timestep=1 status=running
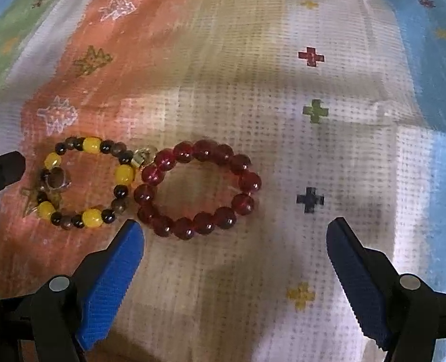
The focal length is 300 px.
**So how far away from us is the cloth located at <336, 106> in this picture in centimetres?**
about 17.4 cm

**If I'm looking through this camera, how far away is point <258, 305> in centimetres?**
about 15.1 cm

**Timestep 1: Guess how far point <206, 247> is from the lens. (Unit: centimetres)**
about 16.9 cm

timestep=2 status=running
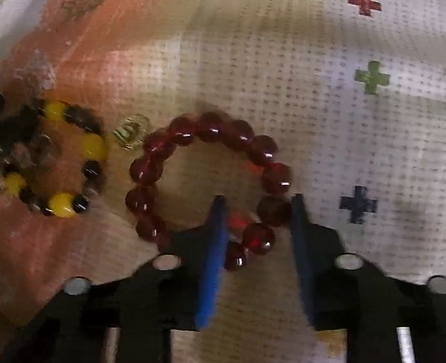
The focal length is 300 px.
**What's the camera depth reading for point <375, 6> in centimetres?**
about 12.8 cm

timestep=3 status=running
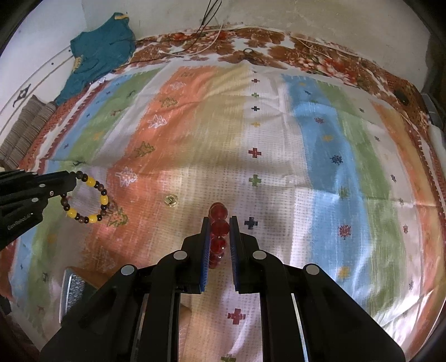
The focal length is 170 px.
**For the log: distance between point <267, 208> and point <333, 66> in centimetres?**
about 65.5 cm

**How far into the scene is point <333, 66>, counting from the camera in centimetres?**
about 44.5 cm

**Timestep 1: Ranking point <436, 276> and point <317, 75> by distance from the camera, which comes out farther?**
point <317, 75>

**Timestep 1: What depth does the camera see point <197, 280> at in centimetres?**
about 16.3 cm

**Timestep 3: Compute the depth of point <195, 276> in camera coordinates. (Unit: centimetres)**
about 6.8 cm

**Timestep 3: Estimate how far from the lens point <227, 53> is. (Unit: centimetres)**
about 48.1 cm

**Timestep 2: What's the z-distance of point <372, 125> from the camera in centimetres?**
about 11.6 cm

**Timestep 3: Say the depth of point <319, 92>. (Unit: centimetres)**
about 36.1 cm

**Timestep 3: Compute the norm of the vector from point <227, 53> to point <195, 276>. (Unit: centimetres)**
about 64.7 cm

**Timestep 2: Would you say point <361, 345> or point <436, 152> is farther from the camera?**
point <436, 152>

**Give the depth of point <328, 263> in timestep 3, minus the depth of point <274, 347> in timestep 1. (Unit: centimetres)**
3.1 cm

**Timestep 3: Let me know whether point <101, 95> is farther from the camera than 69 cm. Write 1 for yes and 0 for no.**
0

